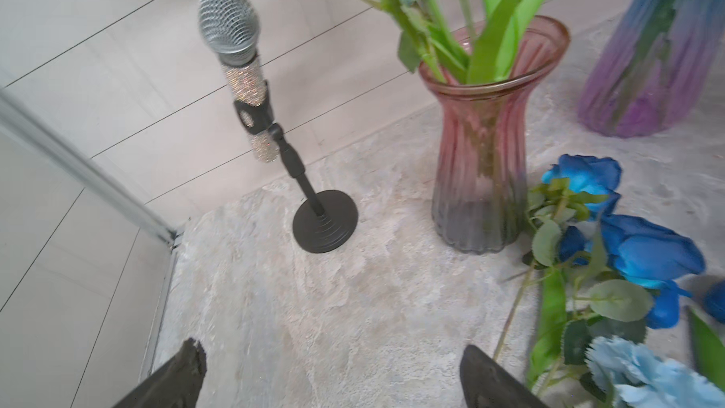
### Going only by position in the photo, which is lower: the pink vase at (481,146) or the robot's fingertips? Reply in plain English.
The robot's fingertips are lower in the photo.

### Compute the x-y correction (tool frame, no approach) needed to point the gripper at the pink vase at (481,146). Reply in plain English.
To center the pink vase at (481,146) on the tool axis, the gripper moves 13.2 cm to the right and 1.9 cm up.

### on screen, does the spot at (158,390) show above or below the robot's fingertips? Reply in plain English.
The spot at (158,390) appears below the robot's fingertips in the picture.

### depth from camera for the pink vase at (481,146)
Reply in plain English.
Seen from the camera, the pink vase at (481,146) lies at a depth of 23.9 cm.

